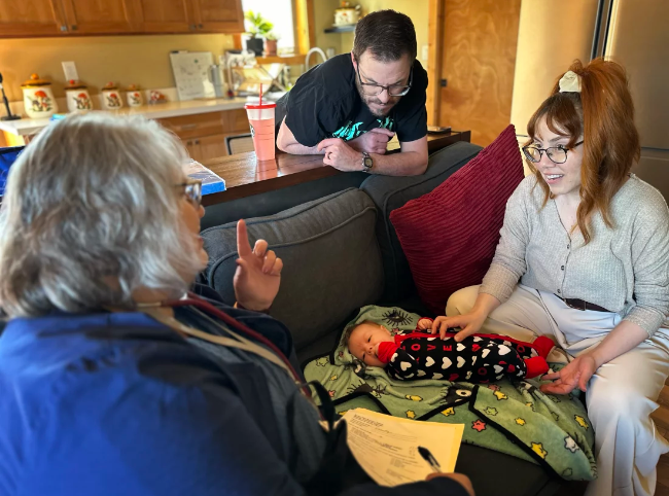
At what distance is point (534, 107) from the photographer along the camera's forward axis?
312 cm

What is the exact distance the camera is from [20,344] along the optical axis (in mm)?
591

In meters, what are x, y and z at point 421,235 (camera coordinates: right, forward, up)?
(0.29, 1.56, 0.04)

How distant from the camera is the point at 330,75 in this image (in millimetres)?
1810

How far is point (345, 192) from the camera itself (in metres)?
1.60

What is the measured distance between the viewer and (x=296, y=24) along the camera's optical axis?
4.83 metres

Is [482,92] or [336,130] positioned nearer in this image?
[336,130]

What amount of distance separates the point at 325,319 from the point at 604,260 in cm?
84

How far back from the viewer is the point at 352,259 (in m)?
1.51

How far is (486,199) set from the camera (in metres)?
1.70

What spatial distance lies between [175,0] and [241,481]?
3949 mm

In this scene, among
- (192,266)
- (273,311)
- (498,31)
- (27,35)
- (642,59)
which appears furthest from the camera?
(498,31)

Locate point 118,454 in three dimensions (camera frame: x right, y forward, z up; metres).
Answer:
(-0.25, 0.54, -0.24)

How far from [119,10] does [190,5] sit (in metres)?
0.56

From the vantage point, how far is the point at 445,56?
13.6 feet

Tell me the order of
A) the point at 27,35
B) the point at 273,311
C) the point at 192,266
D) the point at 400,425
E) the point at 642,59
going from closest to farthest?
the point at 192,266
the point at 400,425
the point at 273,311
the point at 642,59
the point at 27,35

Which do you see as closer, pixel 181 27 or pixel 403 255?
pixel 403 255

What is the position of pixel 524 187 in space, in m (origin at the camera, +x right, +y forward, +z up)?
(0.64, 1.55, 0.20)

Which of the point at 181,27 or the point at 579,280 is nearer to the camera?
the point at 579,280

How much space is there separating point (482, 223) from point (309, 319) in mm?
736

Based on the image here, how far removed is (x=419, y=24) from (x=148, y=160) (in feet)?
13.8

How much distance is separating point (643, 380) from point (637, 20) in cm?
222

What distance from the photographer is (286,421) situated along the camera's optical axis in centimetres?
76
